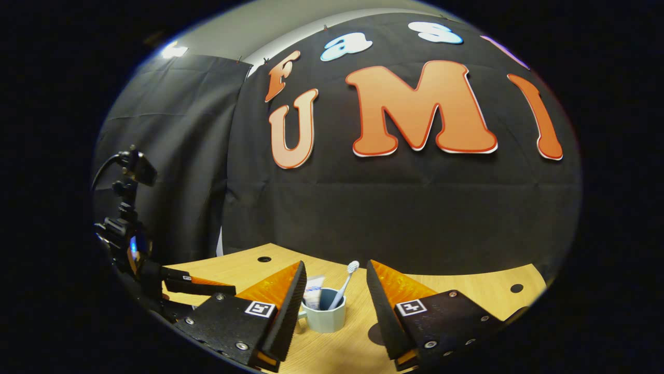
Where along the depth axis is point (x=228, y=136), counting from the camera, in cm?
73.3 cm.
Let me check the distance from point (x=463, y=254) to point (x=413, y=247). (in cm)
14.2 cm.
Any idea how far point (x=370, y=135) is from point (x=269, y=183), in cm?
46.4 cm.
